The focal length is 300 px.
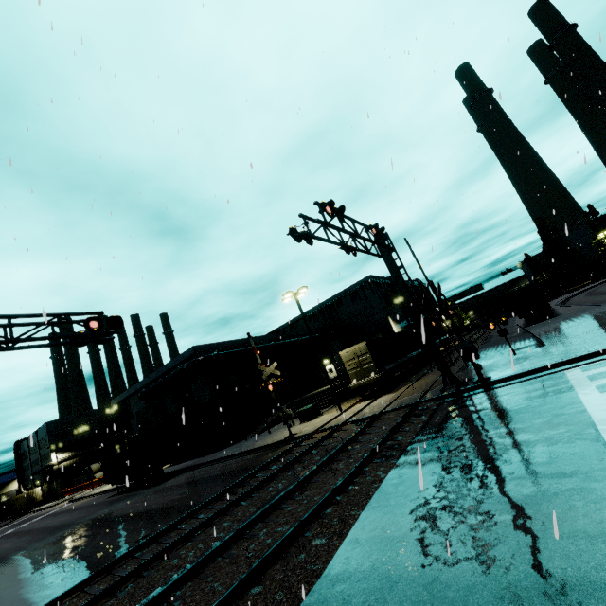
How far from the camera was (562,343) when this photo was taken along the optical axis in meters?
15.1

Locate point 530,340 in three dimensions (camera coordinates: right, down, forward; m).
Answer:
(17.39, 2.86, 23.14)

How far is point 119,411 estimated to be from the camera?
1672 inches

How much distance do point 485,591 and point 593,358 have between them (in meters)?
11.4

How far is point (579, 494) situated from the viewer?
4.72 m

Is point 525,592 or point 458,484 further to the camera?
point 458,484

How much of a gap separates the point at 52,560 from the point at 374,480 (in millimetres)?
16267

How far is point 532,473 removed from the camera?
18.8 ft

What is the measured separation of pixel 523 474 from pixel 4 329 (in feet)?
52.7

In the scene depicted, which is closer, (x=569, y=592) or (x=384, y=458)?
(x=569, y=592)

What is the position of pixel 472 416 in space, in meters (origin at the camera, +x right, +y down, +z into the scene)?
(5.84, 3.91, 10.48)

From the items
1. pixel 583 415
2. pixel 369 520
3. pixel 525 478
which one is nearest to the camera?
pixel 525 478

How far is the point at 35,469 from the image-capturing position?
221 ft

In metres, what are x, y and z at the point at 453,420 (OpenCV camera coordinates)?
(5.34, 4.20, 10.79)

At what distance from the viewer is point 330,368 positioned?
3931cm

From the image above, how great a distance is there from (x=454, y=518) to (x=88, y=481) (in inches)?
2842

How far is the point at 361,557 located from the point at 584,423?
5818 mm

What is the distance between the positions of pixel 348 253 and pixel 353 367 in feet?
39.3

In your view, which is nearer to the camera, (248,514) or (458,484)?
(458,484)

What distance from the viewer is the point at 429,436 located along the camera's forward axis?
1020 cm

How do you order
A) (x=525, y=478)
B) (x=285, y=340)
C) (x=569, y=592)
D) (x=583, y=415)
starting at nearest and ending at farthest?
(x=569, y=592)
(x=525, y=478)
(x=583, y=415)
(x=285, y=340)

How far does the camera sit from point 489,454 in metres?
7.23

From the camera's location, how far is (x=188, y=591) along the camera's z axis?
245 inches
